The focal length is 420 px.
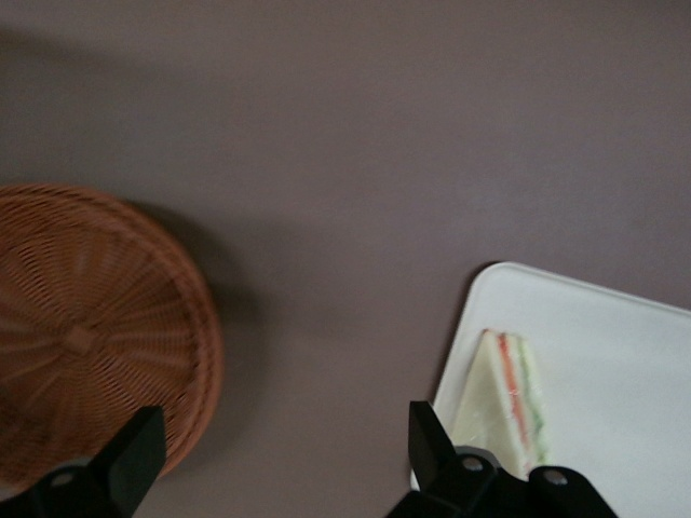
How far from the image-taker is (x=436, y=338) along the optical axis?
16.57 inches

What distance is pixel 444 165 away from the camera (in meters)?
0.400

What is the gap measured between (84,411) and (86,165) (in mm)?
244

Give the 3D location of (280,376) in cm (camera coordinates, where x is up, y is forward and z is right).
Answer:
(-11.3, 42.5, -6.9)

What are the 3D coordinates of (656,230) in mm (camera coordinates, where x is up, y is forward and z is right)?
(34, 407, 302)

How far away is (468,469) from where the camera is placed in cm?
10.2

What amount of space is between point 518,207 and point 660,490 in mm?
334

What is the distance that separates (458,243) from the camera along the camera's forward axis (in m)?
0.409

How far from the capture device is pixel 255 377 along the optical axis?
0.425 metres

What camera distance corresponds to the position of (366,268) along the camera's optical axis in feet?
1.352

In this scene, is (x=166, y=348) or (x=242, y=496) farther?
(x=242, y=496)

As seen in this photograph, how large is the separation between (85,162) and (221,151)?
0.430 ft

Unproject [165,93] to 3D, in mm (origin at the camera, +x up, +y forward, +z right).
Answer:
(161, 392, -172)

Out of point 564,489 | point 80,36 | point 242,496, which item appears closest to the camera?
point 564,489

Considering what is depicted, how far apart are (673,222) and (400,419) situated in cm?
33.3

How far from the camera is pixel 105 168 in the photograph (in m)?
0.399

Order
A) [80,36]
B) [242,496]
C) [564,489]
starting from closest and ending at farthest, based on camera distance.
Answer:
1. [564,489]
2. [80,36]
3. [242,496]

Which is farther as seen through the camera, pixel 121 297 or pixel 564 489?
pixel 121 297

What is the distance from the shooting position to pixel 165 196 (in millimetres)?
402

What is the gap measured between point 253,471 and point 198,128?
0.350m

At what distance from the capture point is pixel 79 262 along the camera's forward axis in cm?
39.8

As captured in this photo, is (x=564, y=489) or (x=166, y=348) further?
(x=166, y=348)

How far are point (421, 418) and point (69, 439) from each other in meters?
0.436
